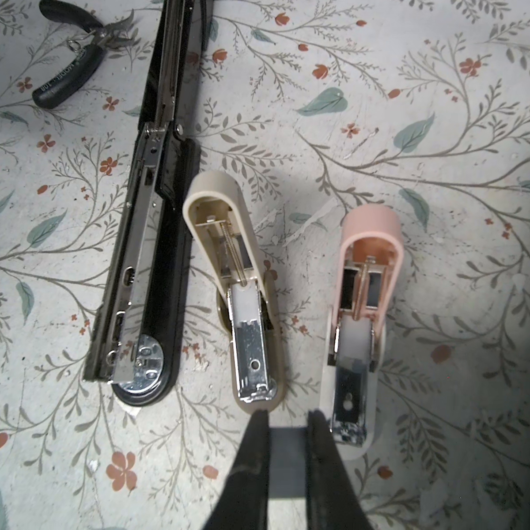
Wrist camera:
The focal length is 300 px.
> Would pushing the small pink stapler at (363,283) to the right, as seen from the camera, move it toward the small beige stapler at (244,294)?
No.
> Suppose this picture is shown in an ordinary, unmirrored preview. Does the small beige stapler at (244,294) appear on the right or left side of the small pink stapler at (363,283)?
Left.
